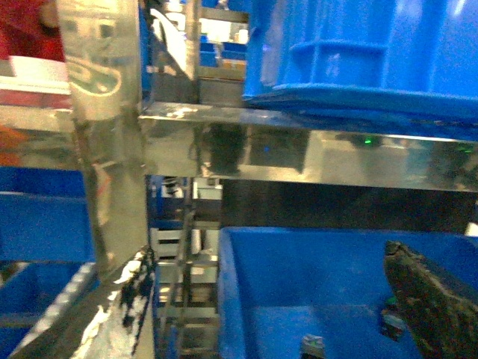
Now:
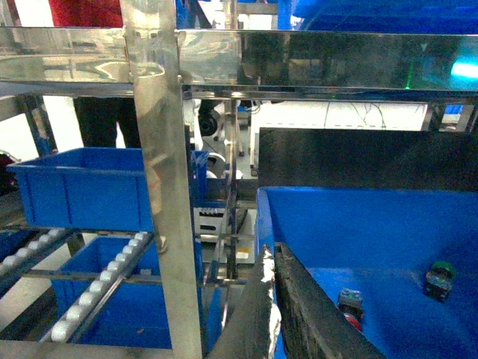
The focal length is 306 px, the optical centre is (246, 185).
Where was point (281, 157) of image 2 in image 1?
[245, 197]
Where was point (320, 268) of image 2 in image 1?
[283, 307]
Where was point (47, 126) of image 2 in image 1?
out of view
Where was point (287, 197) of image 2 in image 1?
[250, 239]
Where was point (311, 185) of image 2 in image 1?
[275, 224]
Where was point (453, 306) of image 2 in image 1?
[406, 345]
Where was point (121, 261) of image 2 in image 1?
[62, 302]
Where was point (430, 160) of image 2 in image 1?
[388, 202]
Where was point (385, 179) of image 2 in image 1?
[346, 219]
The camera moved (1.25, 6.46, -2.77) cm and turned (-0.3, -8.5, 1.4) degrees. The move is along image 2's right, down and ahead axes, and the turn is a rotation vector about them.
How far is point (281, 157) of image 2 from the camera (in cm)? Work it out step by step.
Match in image 1: (245, 197)
Lens distortion: small
Corrected for the turn = (245, 197) rotated by (0.3, 8.5, -1.4) degrees = (291, 195)
Disparity in y = 195 − 157 = 38 px
Pixels from centre = 195 − 185 = 10 px
Depth = (focal length × move down − pixels from centre × move ahead) ÷ disparity = (306 × 6.46 − 10 × (-2.77)) ÷ 38 = (1976.76 − (-27.7)) ÷ 38 = 2004.46 ÷ 38 = 52.7 cm
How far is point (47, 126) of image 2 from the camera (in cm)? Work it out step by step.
Match in image 1: out of view, so can't triangulate
Estimated depth ≈ 94.2 cm
